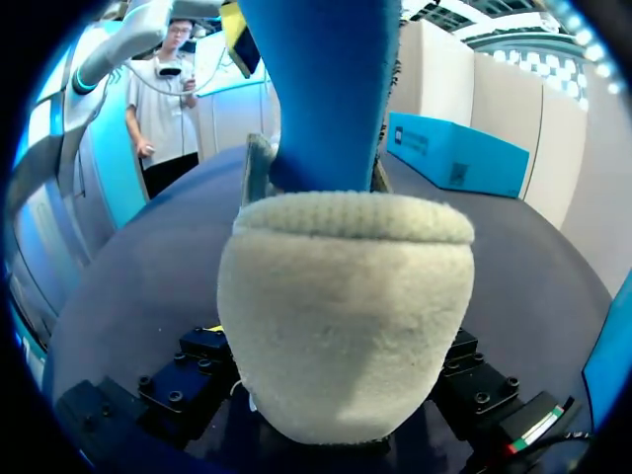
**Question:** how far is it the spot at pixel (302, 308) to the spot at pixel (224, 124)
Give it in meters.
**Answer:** 2.051 meters.

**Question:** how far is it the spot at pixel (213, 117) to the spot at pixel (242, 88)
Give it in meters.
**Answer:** 0.365 meters.

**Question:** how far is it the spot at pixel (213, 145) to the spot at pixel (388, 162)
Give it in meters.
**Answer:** 1.778 meters.

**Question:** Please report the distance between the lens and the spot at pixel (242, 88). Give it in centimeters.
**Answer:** 133.2 centimeters.

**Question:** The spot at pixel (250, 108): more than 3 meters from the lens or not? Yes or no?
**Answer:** No.

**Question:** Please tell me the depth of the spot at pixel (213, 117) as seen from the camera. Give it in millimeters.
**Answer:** 1412 millimeters.

